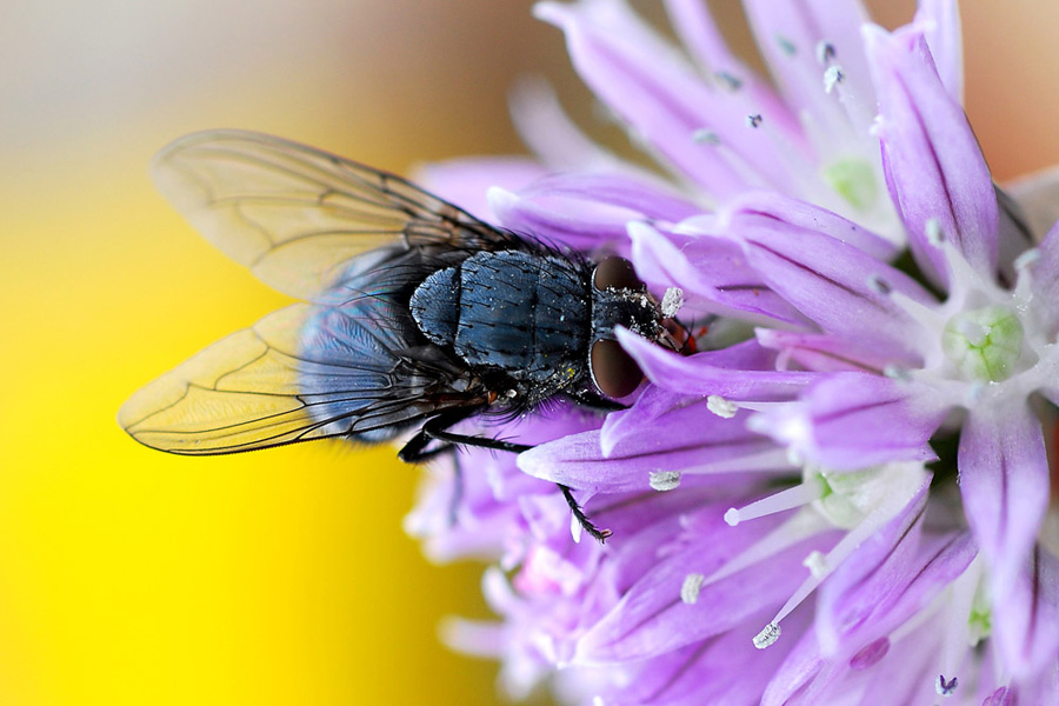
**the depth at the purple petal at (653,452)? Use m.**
0.038

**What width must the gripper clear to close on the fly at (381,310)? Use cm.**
0.6

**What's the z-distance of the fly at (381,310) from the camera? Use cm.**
4.1

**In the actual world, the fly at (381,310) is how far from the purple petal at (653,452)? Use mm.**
8

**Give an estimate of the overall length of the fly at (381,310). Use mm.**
13

